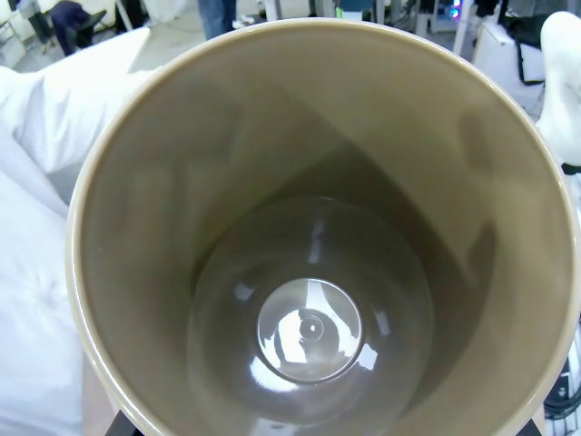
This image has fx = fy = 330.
### Give me the range from the camera to the spot at pixel <439, 18>. In m, please. Roughly is fine.
2.3

### In this picture, how far from the camera is the spot at pixel <449, 17> (m)? Roughly is fine.
2.3

### How far does the spot at pixel <470, 40> lie from the point of view of this shot (m)? Roughly is fine.
2.2

### Find the distance between the spot at pixel <120, 48> and the camera. In m, please. Roughly is fine.
0.9

### Where along the depth axis is the spot at pixel <538, 89>, counting from the camera (m)? Roughly is fine.
1.6

### camera to the spot at pixel <91, 369> longer than camera to the spot at pixel <524, 82>? (yes/no)
no

### how far is the spot at pixel <470, 40> from the spot at pixel <439, 18> in real life
In m, please. Roughly is fine.
0.4

